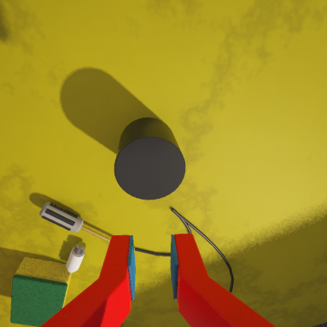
The screwdriver @ [66, 219] lies at a distance from the sponge @ [38, 290] of about 11.7 centimeters.
The point at [142, 229] lies at a distance from the point at [70, 108] of about 17.2 centimeters.
The cylinder @ [149, 160] lies at a distance from the plug @ [76, 256] of about 18.6 centimeters.
